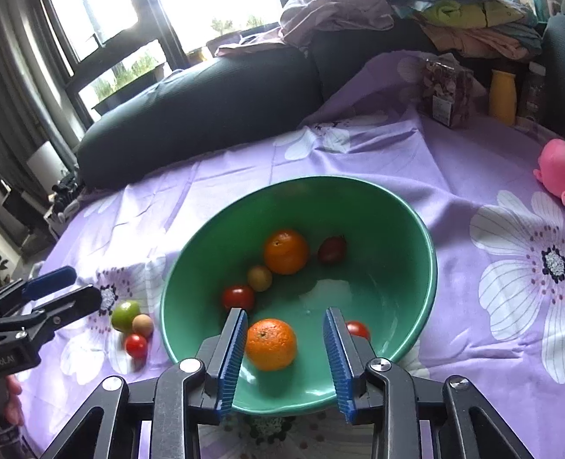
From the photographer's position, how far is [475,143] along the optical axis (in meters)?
0.35

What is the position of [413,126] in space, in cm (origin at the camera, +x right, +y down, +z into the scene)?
(19.8, -16.0, 35.4)

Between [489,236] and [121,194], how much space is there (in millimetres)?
728

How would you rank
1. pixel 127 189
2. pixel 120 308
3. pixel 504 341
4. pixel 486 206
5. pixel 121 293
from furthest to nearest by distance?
pixel 127 189 → pixel 121 293 → pixel 120 308 → pixel 486 206 → pixel 504 341

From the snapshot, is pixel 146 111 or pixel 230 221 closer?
pixel 230 221

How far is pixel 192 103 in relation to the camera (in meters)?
0.55

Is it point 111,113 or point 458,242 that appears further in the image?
point 111,113

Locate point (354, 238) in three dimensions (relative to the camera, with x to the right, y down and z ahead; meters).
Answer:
(0.067, 0.008, 0.245)

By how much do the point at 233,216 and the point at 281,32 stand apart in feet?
1.63

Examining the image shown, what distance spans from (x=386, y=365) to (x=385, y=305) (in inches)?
5.53

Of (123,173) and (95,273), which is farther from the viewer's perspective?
(123,173)

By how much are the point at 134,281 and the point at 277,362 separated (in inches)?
9.06

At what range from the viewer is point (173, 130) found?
57.5 cm

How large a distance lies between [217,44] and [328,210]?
124.3 centimetres

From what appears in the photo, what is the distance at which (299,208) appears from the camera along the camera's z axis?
26.0 cm

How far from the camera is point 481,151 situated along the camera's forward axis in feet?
1.08

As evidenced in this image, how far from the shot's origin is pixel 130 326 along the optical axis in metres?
0.26

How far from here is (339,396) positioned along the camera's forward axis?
74 millimetres

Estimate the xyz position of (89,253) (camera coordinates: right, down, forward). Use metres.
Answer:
(-0.381, 0.041, 0.431)

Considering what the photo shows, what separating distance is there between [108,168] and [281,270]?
667 millimetres

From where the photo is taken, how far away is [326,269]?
251 mm

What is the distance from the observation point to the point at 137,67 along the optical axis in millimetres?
1047

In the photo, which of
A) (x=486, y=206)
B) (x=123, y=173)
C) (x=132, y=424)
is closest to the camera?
(x=132, y=424)
